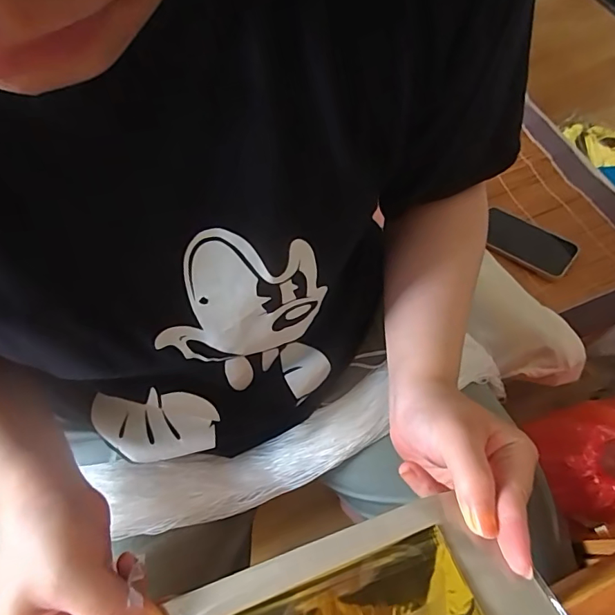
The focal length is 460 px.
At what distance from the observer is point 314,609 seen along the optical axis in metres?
0.222

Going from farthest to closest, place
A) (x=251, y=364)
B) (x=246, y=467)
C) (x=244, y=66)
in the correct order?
(x=246, y=467) > (x=251, y=364) > (x=244, y=66)

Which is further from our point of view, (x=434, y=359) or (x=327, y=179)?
(x=434, y=359)

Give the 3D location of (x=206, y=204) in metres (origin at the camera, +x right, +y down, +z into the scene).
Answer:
(-0.055, -0.057, 0.252)

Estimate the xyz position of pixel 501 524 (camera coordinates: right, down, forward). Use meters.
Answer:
(0.099, 0.111, 0.235)

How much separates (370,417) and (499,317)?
0.857 ft

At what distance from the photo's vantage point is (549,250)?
0.690 m

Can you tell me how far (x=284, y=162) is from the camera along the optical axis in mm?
236

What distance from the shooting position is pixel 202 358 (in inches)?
13.02

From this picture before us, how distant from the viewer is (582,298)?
63.0 centimetres

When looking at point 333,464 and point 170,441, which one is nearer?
point 170,441

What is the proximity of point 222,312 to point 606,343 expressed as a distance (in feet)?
3.041

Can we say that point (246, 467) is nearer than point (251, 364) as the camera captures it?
No

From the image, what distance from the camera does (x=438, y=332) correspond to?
1.131 ft

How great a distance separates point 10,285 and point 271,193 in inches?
5.62

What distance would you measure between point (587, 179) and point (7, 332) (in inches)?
32.62

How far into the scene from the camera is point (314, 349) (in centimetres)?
41.0

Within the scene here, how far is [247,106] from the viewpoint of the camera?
0.215 metres

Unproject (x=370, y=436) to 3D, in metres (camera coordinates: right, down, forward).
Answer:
(0.060, 0.123, 0.440)

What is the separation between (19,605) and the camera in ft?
0.751

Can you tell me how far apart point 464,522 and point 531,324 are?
39.9 cm

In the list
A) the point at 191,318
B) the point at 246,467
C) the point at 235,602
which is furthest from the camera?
the point at 246,467

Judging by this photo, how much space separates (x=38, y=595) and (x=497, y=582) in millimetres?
224
